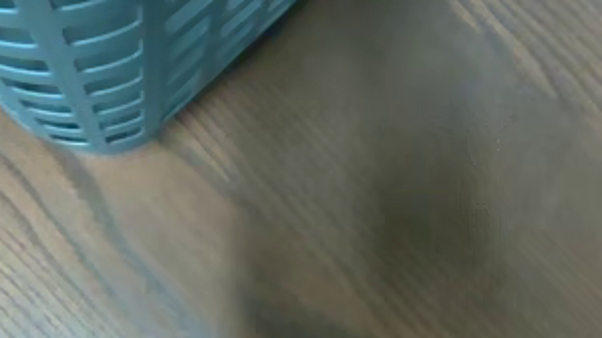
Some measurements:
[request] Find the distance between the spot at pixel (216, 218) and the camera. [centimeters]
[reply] Its depth is about 34.6 cm.
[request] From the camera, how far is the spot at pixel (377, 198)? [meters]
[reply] It's 0.365 m away.
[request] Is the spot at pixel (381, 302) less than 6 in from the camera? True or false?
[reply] False.
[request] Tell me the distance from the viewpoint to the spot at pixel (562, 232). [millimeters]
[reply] Approximately 377 mm.
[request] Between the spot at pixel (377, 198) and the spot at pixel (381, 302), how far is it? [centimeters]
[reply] My estimate is 5.8 cm.
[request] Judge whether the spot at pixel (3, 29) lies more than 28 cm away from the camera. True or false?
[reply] False.
